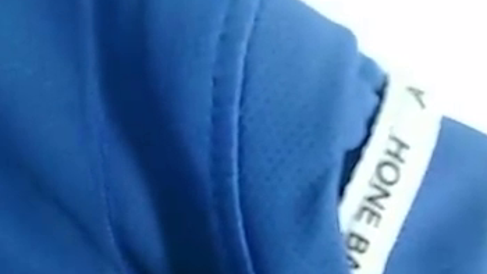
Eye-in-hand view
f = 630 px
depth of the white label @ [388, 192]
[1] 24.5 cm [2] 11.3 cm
[2] 11.3 cm

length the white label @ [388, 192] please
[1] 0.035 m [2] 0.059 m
[1] 0.035 m

